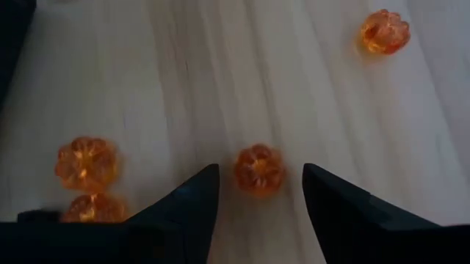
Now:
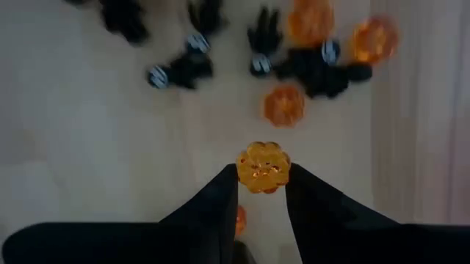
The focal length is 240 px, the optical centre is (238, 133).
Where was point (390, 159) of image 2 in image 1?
out of view
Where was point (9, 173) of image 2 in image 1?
out of view
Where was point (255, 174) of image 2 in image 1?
moved
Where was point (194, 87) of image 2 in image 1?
out of view
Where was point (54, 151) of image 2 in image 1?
out of view
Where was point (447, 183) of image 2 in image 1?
out of view
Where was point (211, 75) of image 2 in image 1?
out of view
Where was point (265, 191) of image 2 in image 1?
moved
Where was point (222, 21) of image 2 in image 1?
out of view
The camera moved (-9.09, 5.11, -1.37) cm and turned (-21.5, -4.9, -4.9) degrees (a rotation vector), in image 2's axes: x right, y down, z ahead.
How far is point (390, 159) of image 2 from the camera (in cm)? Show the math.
In image 1: out of view, so can't triangulate
Depth ≈ 14.5 cm
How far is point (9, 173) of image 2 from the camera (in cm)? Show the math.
In image 1: out of view, so can't triangulate
Depth ≈ 14.5 cm
